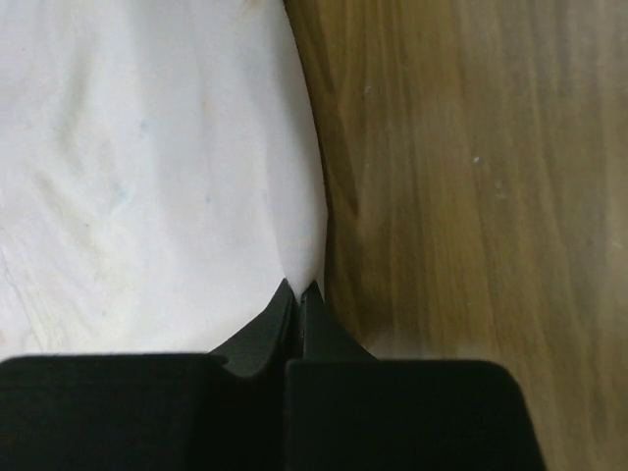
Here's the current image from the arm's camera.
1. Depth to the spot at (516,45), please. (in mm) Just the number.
121
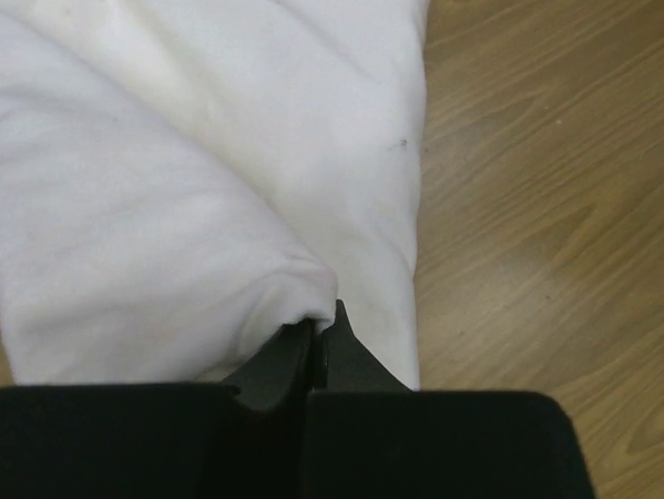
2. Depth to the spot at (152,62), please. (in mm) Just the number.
194
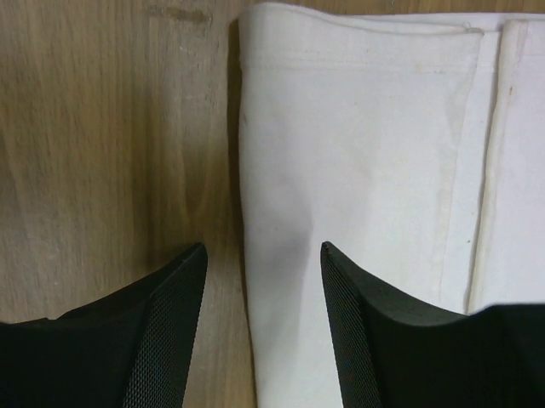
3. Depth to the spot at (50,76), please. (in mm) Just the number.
116
